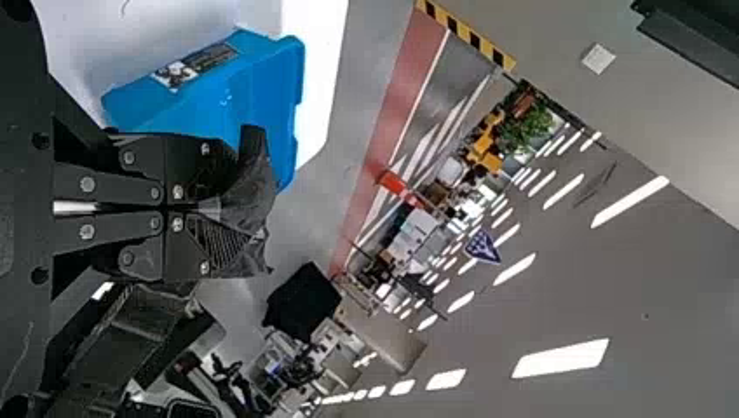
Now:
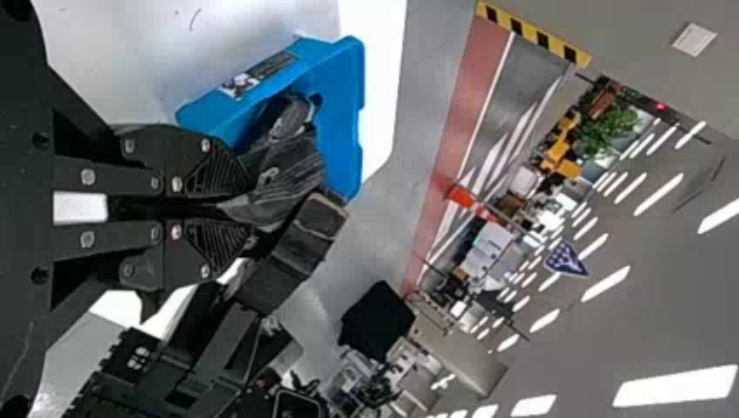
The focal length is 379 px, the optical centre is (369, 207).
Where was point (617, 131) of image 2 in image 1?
[535, 131]
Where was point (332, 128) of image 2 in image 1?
[268, 119]
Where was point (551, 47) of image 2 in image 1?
[482, 49]
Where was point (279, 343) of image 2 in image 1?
[200, 327]
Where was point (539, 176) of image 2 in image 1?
[464, 167]
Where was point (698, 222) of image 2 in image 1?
[591, 217]
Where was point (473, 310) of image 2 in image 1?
[397, 292]
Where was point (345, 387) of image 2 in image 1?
[269, 368]
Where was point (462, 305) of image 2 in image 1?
[387, 287]
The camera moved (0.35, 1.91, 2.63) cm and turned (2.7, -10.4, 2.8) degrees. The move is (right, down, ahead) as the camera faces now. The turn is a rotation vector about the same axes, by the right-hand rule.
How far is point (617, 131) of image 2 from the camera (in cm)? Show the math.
Match in image 1: (535, 131)
Lens distortion: small
Corrected for the turn = (535, 131) rotated by (-2.7, 10.4, -2.8) degrees = (619, 132)
Shift in x = 619 − 617 = 2 px, too small to triangulate
Depth by eye ≈ 844.2 cm
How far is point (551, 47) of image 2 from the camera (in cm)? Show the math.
Match in image 1: (482, 49)
Lens distortion: small
Corrected for the turn = (482, 49) rotated by (-2.7, 10.4, -2.8) degrees = (551, 52)
Shift in y = 52 − 47 = 5 px, too small to triangulate
Depth by eye ≈ 229.8 cm
